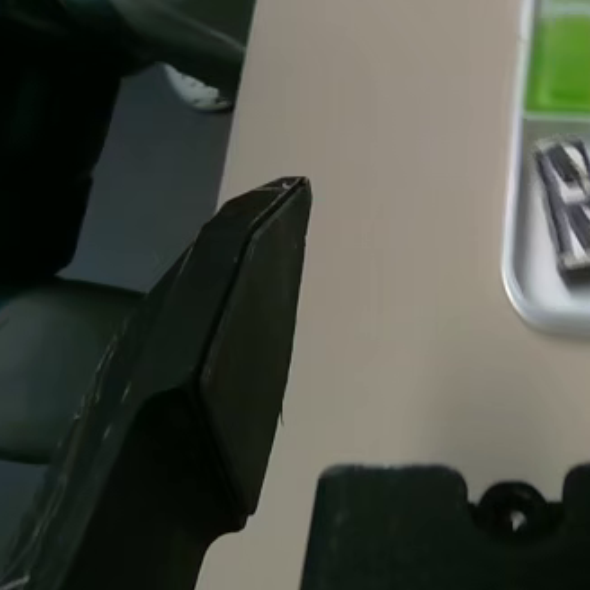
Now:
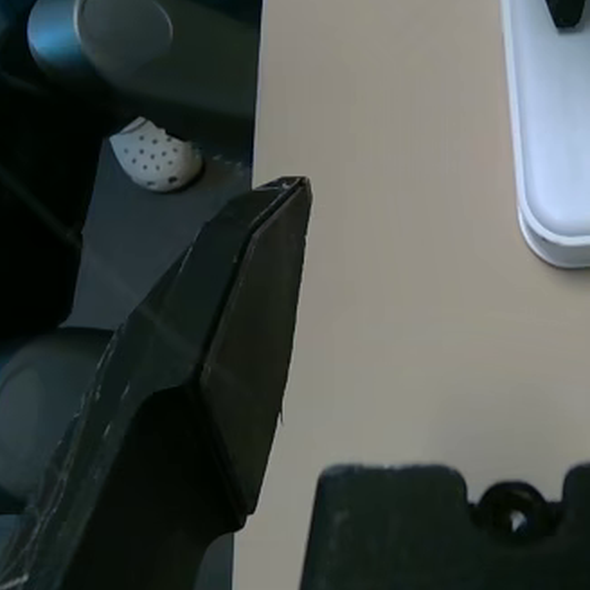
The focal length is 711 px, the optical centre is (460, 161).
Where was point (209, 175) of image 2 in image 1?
hidden
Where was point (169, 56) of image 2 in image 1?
[195, 2]
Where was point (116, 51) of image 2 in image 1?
out of view
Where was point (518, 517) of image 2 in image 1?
on the gripper
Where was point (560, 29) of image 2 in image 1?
moved
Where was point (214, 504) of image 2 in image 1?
on the gripper
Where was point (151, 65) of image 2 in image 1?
[175, 10]
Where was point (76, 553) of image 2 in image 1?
on the gripper
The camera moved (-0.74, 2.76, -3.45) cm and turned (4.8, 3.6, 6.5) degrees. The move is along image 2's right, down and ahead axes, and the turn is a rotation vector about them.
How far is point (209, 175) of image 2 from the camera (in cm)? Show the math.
Same point in image 1: hidden, so can't triangulate
Depth ≈ 104.8 cm
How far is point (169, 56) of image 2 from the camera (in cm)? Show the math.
Same point in image 1: (195, 2)
Lens distortion: small
Without the rotation = (195, 2) rotated by (-4.8, -3.6, -6.5) degrees = (134, 94)
Parallax in y = 94 − 56 = 38 px
Pixels from centre = 94 − 161 = -67 px
Depth = (focal length × move down − pixels from centre × move ahead) ÷ parallax = (711 × 2.76 − (-67) × (-3.45)) ÷ 38 = (1962.36 − 231.15) ÷ 38 = 1731.21 ÷ 38 = 45.6 cm
